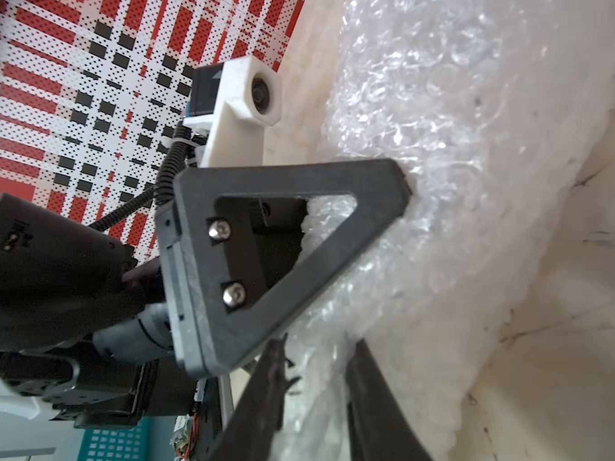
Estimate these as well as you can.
[INFO] the bubble wrap at (493,17) above/below tool axis (wrist cam): 90 millimeters up
[INFO] the bubble wrap at (493,17) left/right of gripper: right
[INFO] TCP to the bubble wrap at (493,17) along tool axis: 33 millimeters
